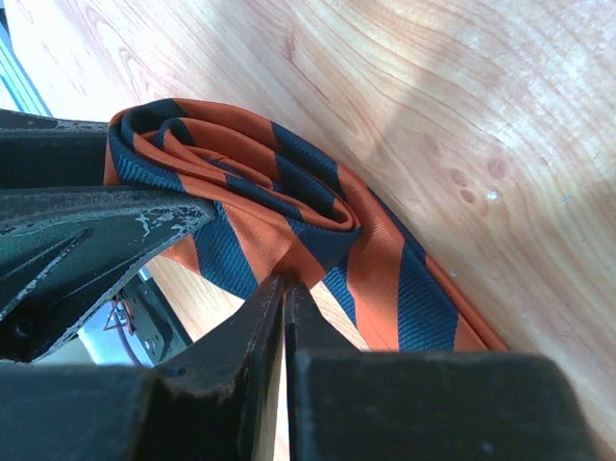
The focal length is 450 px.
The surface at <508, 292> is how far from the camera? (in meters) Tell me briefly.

It's roughly 0.120 m from the lens.

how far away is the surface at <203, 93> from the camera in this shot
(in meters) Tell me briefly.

The surface at <203, 93> sits about 0.199 m away.

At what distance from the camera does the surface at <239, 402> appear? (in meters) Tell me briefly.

It's about 0.065 m away.

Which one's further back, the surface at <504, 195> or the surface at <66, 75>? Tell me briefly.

The surface at <66, 75>, I'd say.

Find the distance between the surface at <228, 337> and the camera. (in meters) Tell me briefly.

Roughly 0.094 m.

